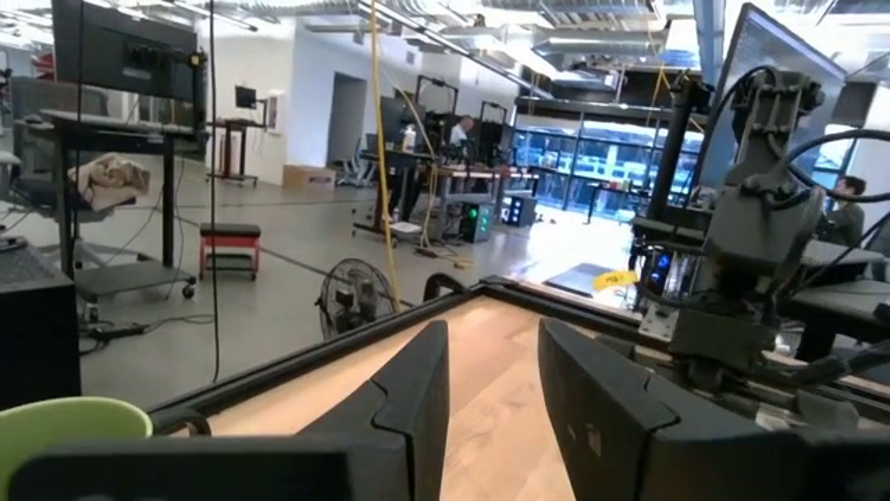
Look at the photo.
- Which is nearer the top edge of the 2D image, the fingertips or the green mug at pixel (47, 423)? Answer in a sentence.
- The fingertips are nearer the top of the 2D image than the green mug at pixel (47, 423).
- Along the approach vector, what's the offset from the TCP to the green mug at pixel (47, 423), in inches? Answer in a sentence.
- Moving straight along its axis, the tool tip reaches the level of the green mug at pixel (47, 423) after 3.2 inches.
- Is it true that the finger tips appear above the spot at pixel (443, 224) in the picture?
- No.
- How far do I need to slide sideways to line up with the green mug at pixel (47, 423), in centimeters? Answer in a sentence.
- The lateral offset of the green mug at pixel (47, 423) from the gripper fingertips is 20.8 centimeters left.
